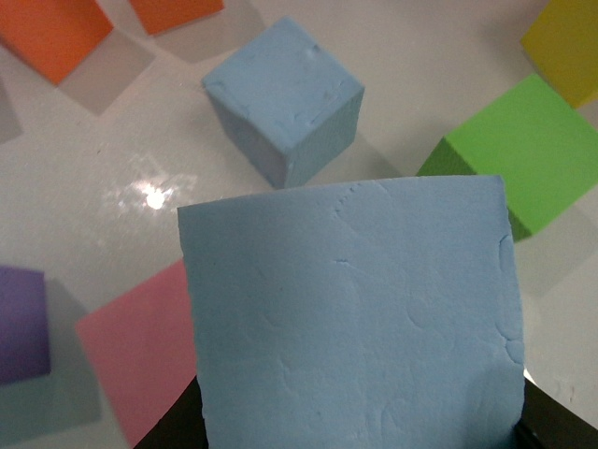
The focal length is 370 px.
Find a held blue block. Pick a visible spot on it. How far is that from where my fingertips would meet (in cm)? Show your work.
Where the fingertips would meet: at (331, 308), depth ≈ 10.2 cm
Held blue block: at (356, 318), depth ≈ 6.3 cm
Ahead = object depth - fingertip depth = 6.3 - 10.2 = -3.9 cm
Right of the fingertips ≈ 0.1 cm
Down from the fingertips ≈ -0.6 cm
Straight-line distance = √(ahead² + right² + down²) = √((-3.9)² + 0.1² + (-0.6)²) = 3.9 cm
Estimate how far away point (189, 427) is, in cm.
6.3
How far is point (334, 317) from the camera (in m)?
0.063
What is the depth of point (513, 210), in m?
0.167
